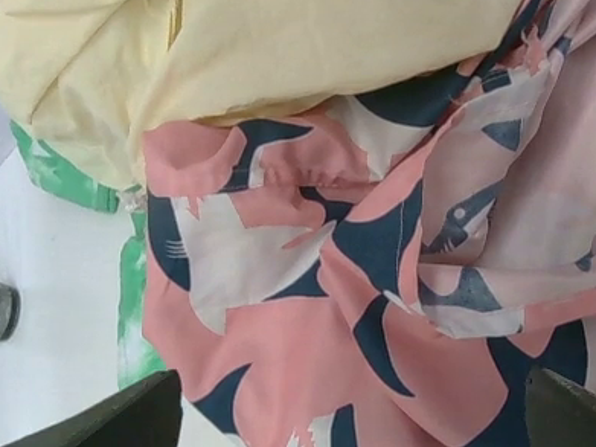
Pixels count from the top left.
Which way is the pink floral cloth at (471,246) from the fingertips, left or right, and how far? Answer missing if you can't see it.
right: 49 millimeters
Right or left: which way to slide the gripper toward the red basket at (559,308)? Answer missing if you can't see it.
missing
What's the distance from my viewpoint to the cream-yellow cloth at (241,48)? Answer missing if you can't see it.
approx. 260 millimeters
